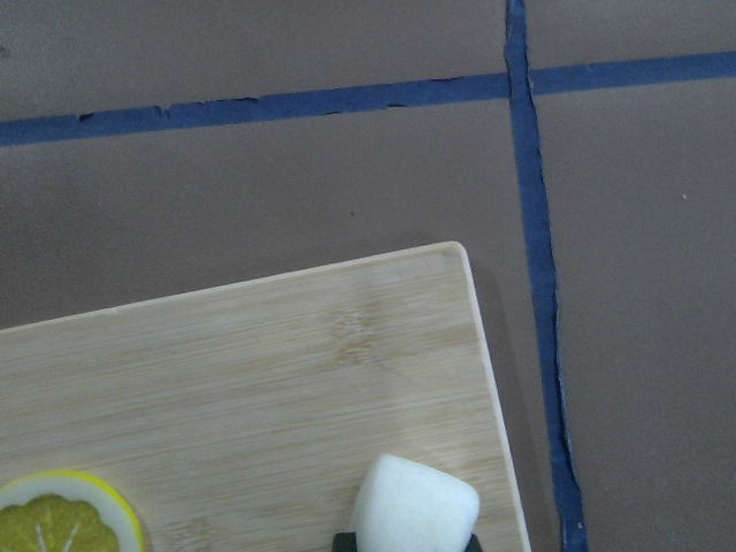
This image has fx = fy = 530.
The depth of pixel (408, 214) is 196 millimetres.
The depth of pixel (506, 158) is 198 millimetres.
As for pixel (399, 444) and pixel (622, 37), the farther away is pixel (622, 37).
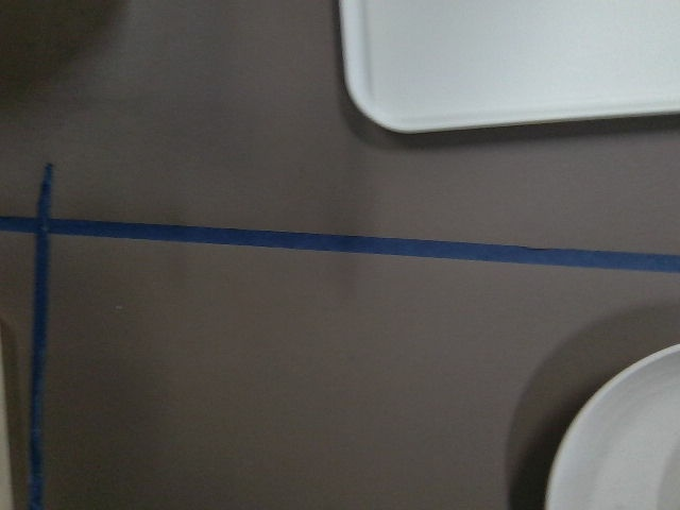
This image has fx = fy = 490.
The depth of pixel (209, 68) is 310 millimetres.
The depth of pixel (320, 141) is 301 millimetres.
